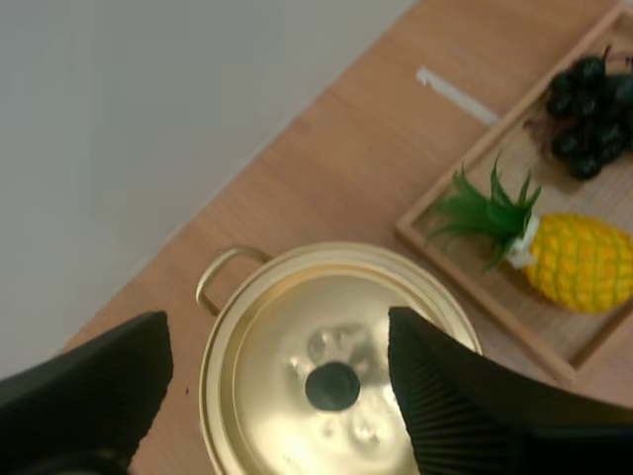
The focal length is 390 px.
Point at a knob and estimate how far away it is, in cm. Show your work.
Pixel: (333, 387)
Opposite edges: (332, 361), (332, 411)
Apparent span = 411 - 361 = 50 px
Actual span ≈ 2.5 cm
Depth = focal length · actual span / apparent span = 390 · 2.5 / 50 = 19.5 cm
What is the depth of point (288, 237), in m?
0.332
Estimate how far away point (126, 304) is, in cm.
34.6
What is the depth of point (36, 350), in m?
0.325
